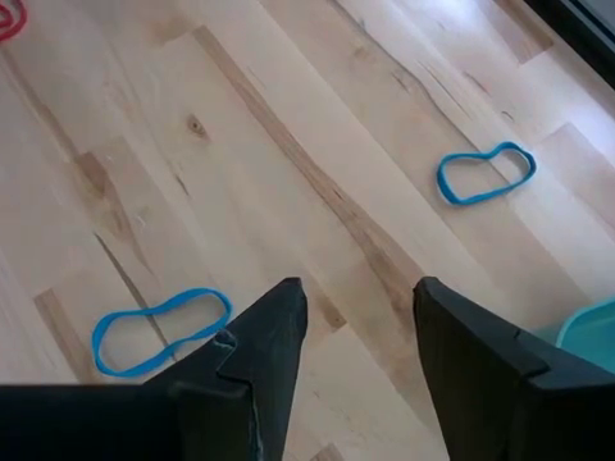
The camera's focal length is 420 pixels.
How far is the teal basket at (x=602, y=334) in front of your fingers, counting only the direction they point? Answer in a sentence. The axial distance from the jaws to the teal basket is 113 millimetres.
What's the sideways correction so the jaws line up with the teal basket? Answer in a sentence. With respect to the gripper tips, the lateral displacement of the teal basket is 155 millimetres right.
